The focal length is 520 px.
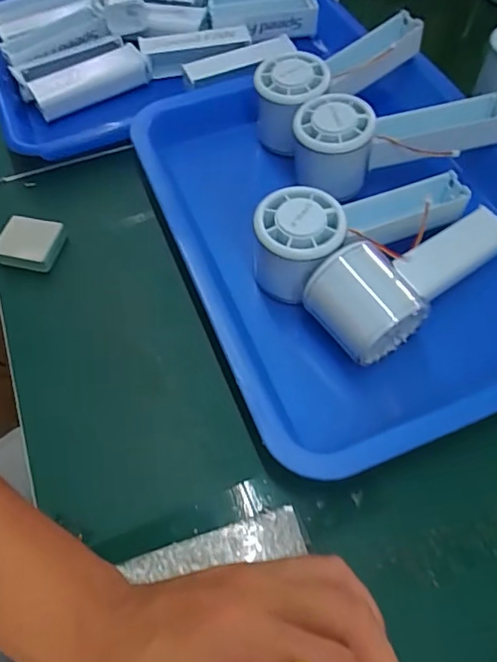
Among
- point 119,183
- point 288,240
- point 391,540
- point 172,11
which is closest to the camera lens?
point 391,540

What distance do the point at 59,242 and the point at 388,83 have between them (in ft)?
1.018

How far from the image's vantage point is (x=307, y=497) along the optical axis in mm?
297

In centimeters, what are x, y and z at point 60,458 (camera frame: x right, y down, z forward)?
(-10.9, 7.4, 29.8)

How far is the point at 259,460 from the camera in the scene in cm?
30.5

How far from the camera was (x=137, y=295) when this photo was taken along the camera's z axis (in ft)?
1.182

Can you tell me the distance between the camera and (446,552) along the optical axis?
0.915 ft

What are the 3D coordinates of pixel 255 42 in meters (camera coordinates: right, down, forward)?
(0.007, -0.271, 0.484)

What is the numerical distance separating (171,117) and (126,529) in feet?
1.040

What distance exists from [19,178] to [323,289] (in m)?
0.281

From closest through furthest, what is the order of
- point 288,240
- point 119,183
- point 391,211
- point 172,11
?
point 288,240
point 391,211
point 119,183
point 172,11

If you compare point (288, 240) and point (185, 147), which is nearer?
point (288, 240)

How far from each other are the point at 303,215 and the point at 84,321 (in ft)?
0.537

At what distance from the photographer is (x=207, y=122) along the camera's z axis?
435 mm

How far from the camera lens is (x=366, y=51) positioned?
16.88 inches

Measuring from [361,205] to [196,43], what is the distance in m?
0.251

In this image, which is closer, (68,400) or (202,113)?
(68,400)

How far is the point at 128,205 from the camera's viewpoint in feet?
1.346

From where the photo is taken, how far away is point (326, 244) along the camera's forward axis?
311 mm

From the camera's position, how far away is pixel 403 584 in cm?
27.4

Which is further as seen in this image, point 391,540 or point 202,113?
point 202,113

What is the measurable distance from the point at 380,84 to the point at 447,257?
0.198m

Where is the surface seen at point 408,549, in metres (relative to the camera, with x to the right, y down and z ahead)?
(0.087, 0.119, 0.281)
